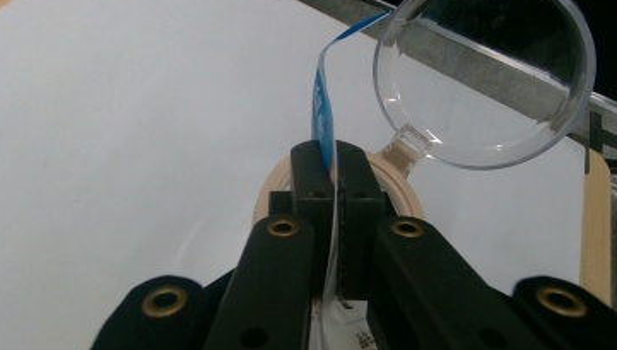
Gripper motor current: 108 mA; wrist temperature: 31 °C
Input: how much further is the point at [108, 147] than the spot at pixel [93, 318] from the cam
Use m. A rough figure will do.
Output: 0.05
Input: Is the spot at pixel [187, 250] set back farther from the camera than the spot at pixel [231, 84]? Answer yes or no.
Output: no
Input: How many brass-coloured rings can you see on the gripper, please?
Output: Four rings
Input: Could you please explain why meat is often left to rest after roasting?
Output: Resting helps the meat keep more of its juices when it is cut.
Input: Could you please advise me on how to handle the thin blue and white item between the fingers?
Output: Hold it gently to avoid tearing it
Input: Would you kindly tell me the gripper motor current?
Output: 108 mA
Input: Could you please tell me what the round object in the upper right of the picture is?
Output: It is a clear, see-through lid that is hinged open.
Input: How far back from the lens is the spot at pixel [103, 183] in m? A rough figure will do.
Output: 0.24
